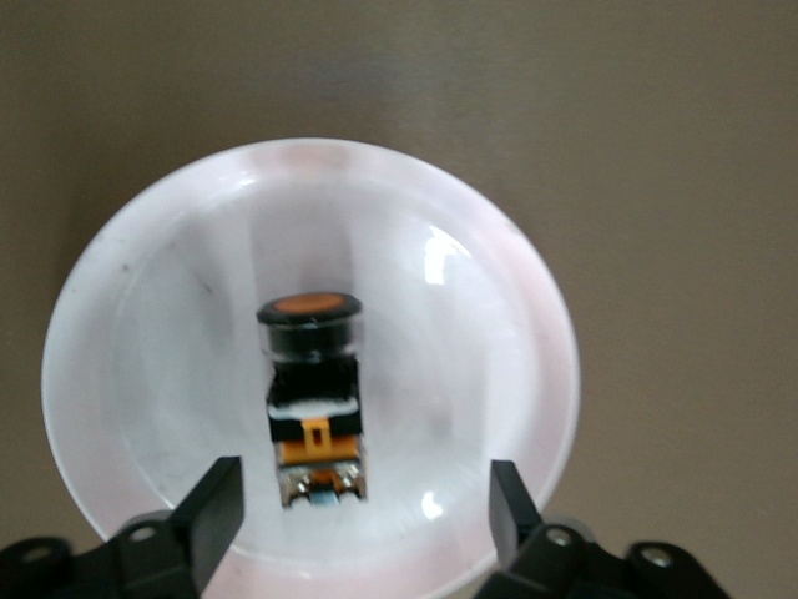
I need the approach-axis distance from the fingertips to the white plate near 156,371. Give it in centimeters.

1.6

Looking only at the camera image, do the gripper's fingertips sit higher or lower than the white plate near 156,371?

lower

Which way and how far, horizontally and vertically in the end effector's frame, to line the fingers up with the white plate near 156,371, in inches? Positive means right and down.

[-3.1, -1.3]

